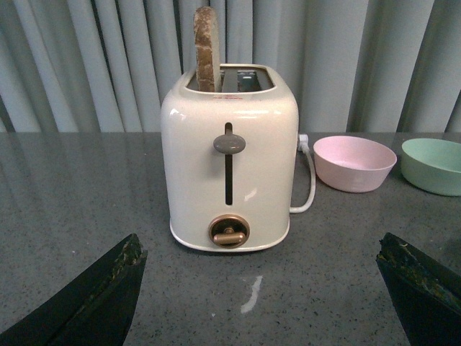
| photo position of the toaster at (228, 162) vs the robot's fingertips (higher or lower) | Higher. |
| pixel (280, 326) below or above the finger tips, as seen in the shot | Below. |
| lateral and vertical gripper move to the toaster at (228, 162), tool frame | 1.0 cm left, then 3.8 cm down. |
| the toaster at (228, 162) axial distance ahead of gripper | 13.2 cm. |
